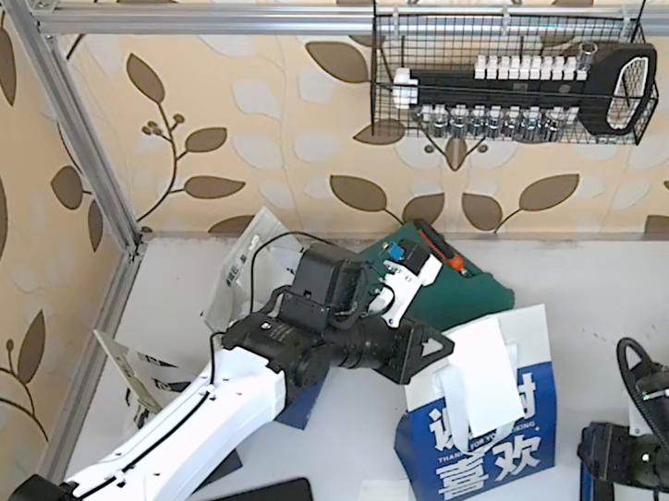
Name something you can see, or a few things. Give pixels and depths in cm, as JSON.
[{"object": "black socket tool set", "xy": [600, 90], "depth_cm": 85.3}]
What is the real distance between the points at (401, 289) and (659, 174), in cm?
64.8
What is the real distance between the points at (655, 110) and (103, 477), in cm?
74.4
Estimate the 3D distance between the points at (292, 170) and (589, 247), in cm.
54.5
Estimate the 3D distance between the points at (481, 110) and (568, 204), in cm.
39.5
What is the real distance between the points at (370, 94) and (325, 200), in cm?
38.7
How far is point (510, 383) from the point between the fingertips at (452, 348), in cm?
8.7
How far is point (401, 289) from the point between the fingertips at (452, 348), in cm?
11.5
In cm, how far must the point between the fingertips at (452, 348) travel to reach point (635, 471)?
24.5
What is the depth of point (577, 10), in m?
0.927
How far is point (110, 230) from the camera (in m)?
1.221
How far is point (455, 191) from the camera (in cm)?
119.3
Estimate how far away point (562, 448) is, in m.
0.937
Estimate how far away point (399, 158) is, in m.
1.137
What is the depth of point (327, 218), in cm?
123.1
